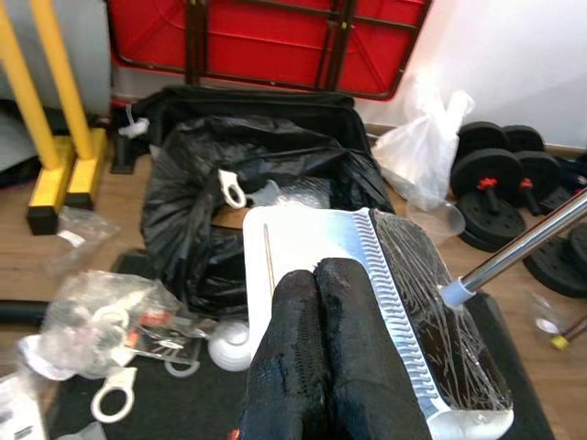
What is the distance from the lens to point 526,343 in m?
0.898

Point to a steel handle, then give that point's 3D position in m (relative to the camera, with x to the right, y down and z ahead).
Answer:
(518, 248), at (0.221, 0.025, 0.377)

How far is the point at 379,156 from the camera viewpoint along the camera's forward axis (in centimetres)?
116.1

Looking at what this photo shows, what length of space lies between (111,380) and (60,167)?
56.4 centimetres

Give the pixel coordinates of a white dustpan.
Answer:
(303,238)

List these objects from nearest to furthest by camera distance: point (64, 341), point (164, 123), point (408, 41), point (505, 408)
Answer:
point (505, 408)
point (64, 341)
point (164, 123)
point (408, 41)

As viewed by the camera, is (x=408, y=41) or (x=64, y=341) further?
(x=408, y=41)

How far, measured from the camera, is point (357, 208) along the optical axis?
2.731 feet

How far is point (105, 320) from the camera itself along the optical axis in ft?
2.322

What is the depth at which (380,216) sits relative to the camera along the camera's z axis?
45.4 centimetres

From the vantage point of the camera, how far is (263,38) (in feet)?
3.317

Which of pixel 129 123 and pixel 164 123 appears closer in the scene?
pixel 164 123

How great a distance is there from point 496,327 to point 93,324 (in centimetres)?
88.6

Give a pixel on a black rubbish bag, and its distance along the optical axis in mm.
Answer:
[193,183], 751 mm

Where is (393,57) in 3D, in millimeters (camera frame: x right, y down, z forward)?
(277, -486, 1089)

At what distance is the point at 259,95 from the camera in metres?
0.846

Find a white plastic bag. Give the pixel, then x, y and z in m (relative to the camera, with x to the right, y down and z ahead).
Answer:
(426, 150), at (0.379, -0.217, 1.117)

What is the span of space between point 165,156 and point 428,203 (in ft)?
2.513

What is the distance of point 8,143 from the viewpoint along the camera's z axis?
2.866ft

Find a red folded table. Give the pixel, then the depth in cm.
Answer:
[266,37], 101.2 cm

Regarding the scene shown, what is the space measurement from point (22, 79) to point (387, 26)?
2.903 ft

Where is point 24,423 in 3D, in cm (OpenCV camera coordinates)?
(-43.3, 31.5, 59.4)
